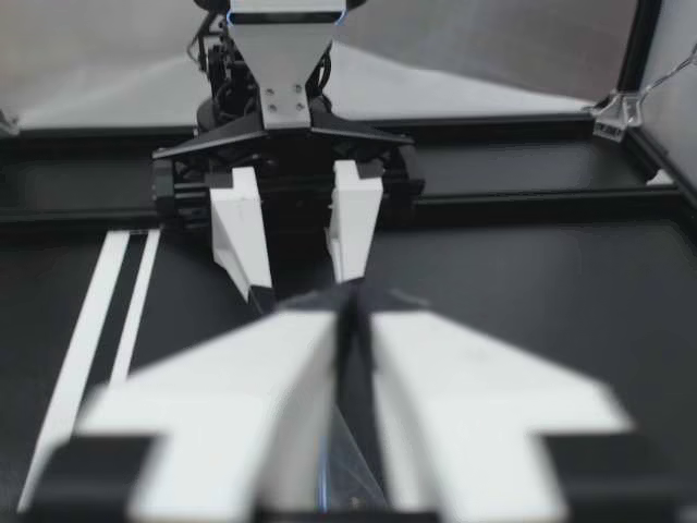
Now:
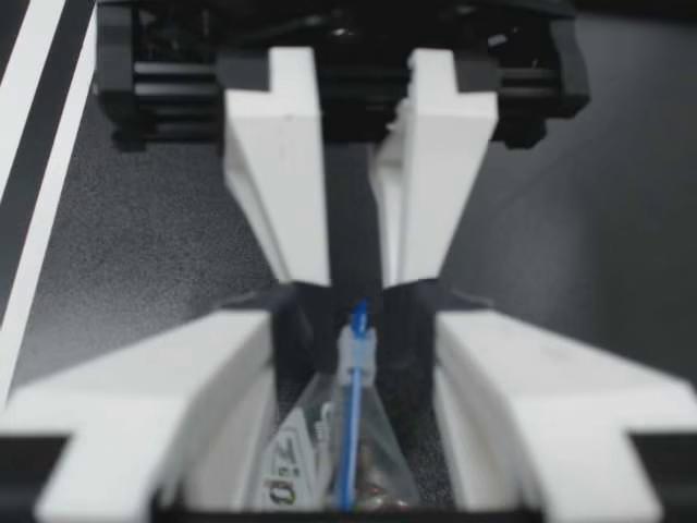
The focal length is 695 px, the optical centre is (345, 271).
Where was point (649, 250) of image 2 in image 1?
[562, 353]
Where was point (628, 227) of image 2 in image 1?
[544, 340]
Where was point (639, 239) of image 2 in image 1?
[553, 346]
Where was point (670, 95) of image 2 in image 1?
[560, 256]
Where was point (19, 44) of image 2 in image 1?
[98, 281]
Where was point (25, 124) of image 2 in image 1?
[105, 327]
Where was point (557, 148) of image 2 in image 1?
[482, 298]
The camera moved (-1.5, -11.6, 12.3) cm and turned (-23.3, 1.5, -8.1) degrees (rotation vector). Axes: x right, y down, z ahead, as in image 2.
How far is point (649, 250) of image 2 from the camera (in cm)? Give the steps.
In image 1: (562, 353)
Lens distortion: small
With the camera's turn undone = (562, 353) rotated by (23.3, -1.5, 8.1) degrees = (554, 96)
Disparity in y = 96 - 250 = -154 px
Pixels from centre = 96 - 271 = -175 px
Depth = (focal length · move down - pixels from centre · move ahead) / disparity = (695 · (-11.6) - (-175) · 12.3) / (-154) = (-8062 - (-2152.5)) / (-154) = -5909.5 / (-154) = 38.4 cm
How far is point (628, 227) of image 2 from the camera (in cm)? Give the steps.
In image 1: (544, 340)
Lens distortion: small
With the camera's turn undone = (544, 340) rotated by (23.3, -1.5, 8.1) degrees = (540, 79)
Disparity in y = 79 - 227 = -148 px
Pixels from centre = 79 - 271 = -192 px
Depth = (focal length · move down - pixels from centre · move ahead) / disparity = (695 · (-11.6) - (-192) · 12.3) / (-148) = (-8062 - (-2361.6)) / (-148) = -5700.4 / (-148) = 38.5 cm
